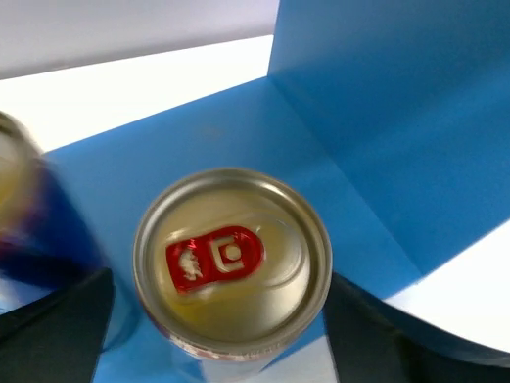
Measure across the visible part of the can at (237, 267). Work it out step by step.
True size ≈ 5.1 cm
Opposite edges: (149, 315), (320, 222)
Size in the image = sqrt((320 - 149)^2 + (315 - 222)^2) = 195 px
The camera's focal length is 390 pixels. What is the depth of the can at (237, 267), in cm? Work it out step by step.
Distance = focal length * true size / size in the image = 390 * 5.1 / 195 = 10.2 cm
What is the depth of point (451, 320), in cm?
24.3
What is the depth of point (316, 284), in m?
0.098
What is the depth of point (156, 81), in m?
0.322
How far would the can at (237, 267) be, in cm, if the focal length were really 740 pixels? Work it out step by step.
Distance = focal length * true size / size in the image = 740 * 5.1 / 195 = 19.4 cm
